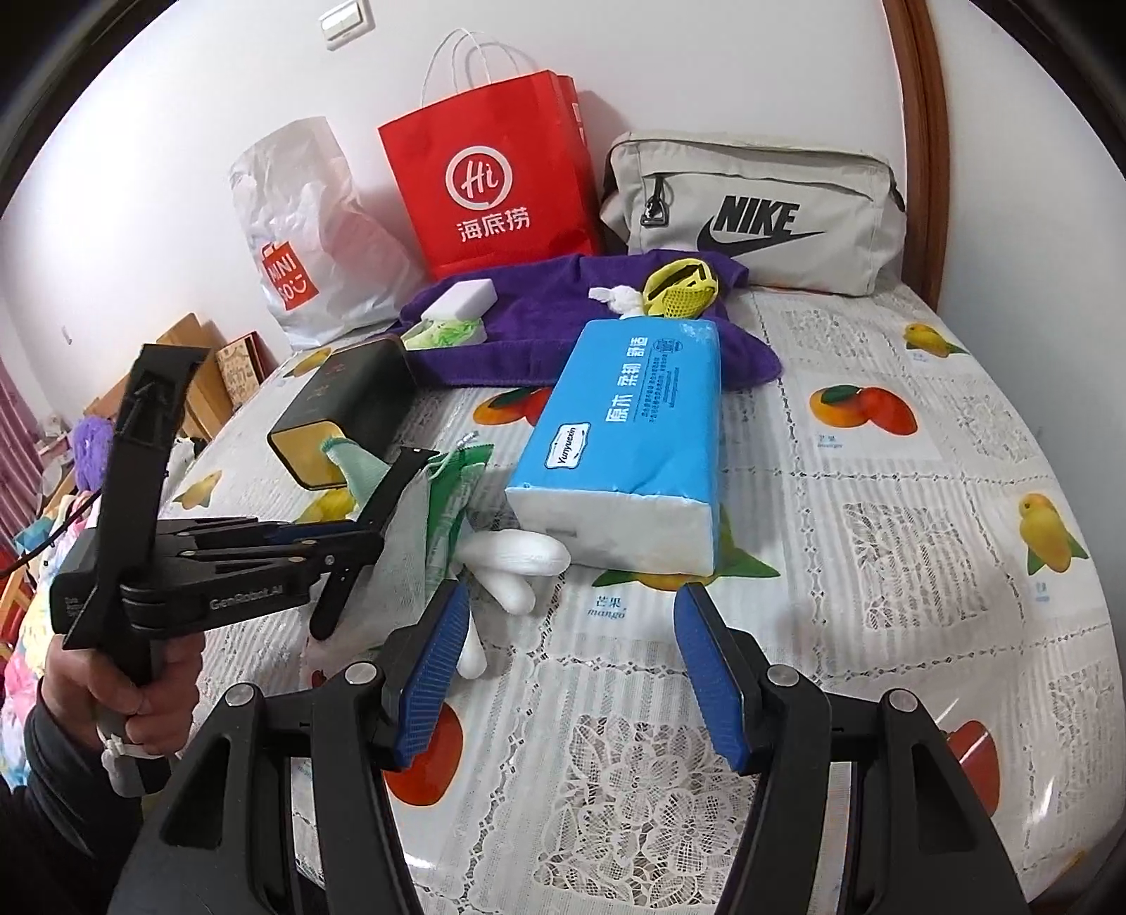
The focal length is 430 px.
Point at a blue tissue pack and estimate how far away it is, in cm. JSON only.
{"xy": [616, 474], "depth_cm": 17.4}
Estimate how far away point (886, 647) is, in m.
0.14
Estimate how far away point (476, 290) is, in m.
0.44
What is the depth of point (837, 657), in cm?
14.9
